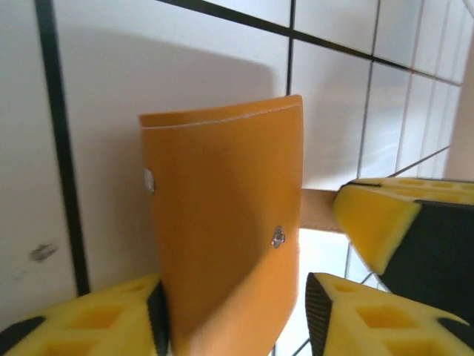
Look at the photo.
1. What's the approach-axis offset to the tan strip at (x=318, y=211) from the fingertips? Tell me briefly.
The gripper's remaining advance to be level with the tan strip at (x=318, y=211) is 5.8 cm.
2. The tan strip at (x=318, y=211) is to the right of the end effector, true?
Yes
